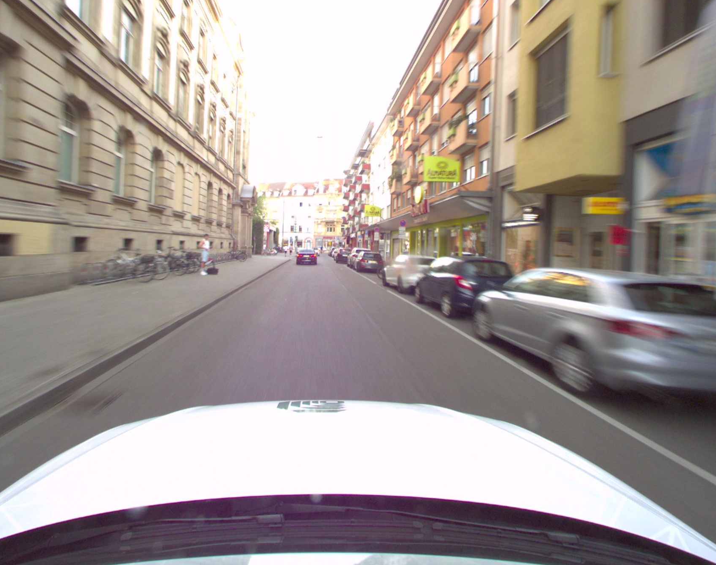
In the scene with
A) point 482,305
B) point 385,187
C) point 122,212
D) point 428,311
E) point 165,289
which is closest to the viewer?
point 482,305

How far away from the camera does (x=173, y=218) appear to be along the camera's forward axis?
67.6 feet

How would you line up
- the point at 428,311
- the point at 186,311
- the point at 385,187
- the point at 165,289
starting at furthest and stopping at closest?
the point at 385,187 → the point at 165,289 → the point at 428,311 → the point at 186,311

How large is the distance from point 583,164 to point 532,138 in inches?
109

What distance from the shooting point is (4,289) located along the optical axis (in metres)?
7.89

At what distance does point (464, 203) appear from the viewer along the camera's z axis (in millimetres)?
19265

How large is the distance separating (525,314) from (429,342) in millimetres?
1580

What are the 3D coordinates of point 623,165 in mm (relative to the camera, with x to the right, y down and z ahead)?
(6625, -2975, 11183)

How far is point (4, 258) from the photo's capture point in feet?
25.7

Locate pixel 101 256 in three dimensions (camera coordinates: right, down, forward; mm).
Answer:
(-8757, -835, 12956)

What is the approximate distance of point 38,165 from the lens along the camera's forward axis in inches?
353

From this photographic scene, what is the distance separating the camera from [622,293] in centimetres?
474

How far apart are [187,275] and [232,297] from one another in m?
5.87

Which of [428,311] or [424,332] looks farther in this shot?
[428,311]

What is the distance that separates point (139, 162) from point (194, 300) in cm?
965

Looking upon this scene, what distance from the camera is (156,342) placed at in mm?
6272

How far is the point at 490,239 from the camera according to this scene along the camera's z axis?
18727 mm

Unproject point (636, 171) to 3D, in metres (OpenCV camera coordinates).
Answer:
(6.78, -2.76, 10.93)

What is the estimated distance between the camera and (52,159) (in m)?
9.45

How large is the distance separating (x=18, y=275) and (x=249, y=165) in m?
35.7

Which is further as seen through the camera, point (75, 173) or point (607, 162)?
point (75, 173)

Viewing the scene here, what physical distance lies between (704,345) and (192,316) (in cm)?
780

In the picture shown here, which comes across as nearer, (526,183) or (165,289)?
(165,289)
